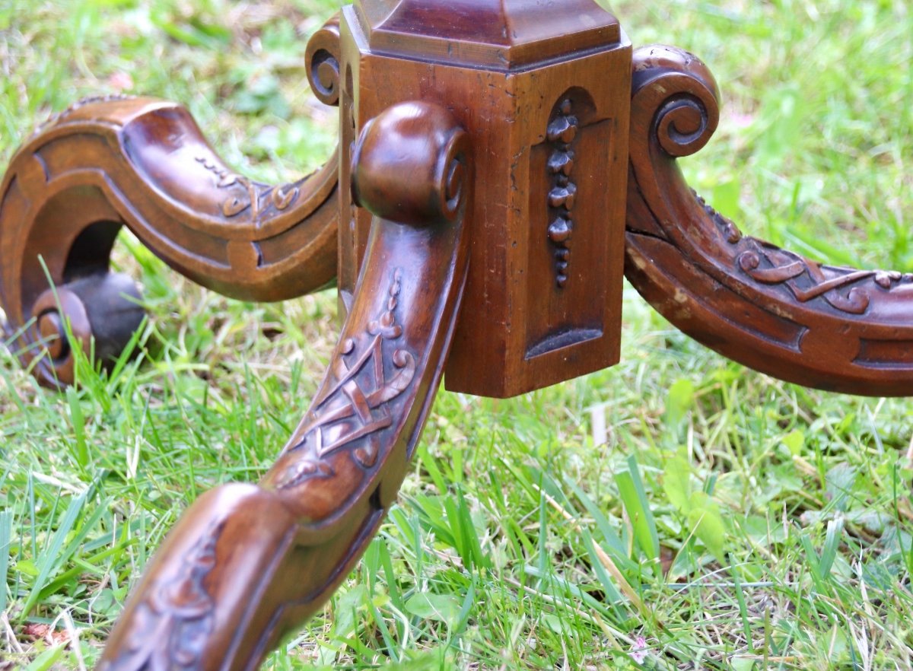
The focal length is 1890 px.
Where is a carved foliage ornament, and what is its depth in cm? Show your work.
Pixel: (355, 399)
Opposite edges: (291, 487), (401, 271)
Apparent size = sqrt((401 - 291)^2 + (487 - 271)^2) = 242 px
Real size ≈ 11.5 cm
Distance = focal length * real size / apparent size = 1890 * 11.5 / 242 = 89.8 cm
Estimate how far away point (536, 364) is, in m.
0.99
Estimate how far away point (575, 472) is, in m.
1.19
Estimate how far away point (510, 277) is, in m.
0.96
